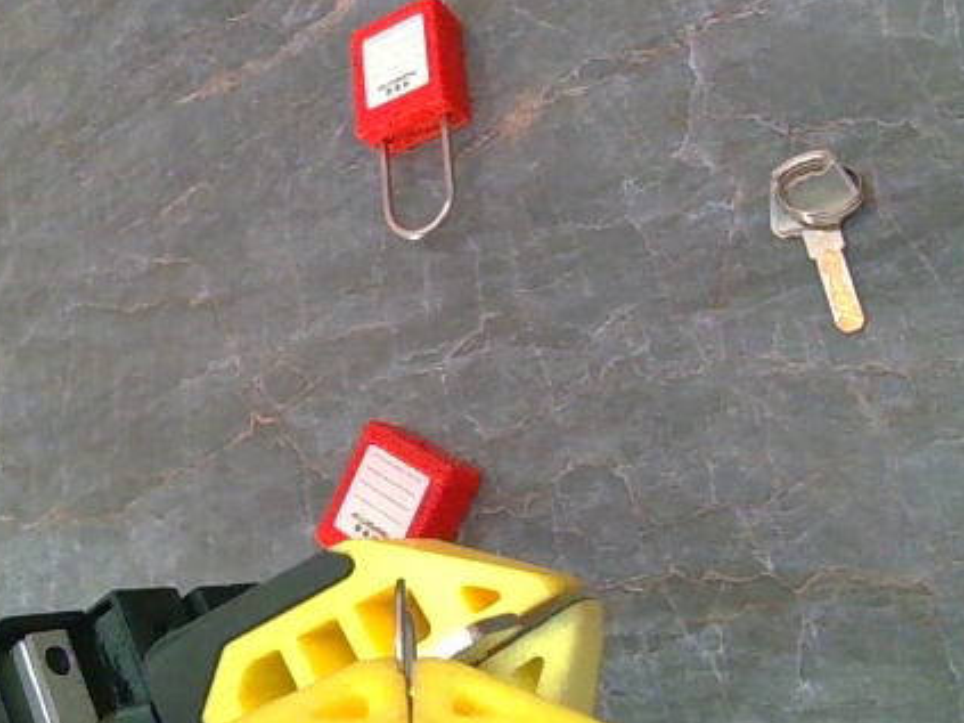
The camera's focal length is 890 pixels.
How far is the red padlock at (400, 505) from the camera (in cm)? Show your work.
Real size ≈ 4.1 cm
Edges: (343, 478), (457, 532)
Size in the image = sqrt((457 - 343)^2 + (532 - 478)^2) = 126 px
Depth = focal length * real size / size in the image = 890 * 4.1 / 126 = 29.0 cm
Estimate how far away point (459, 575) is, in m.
0.145
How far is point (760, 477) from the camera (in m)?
0.243
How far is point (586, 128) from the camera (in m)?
0.296
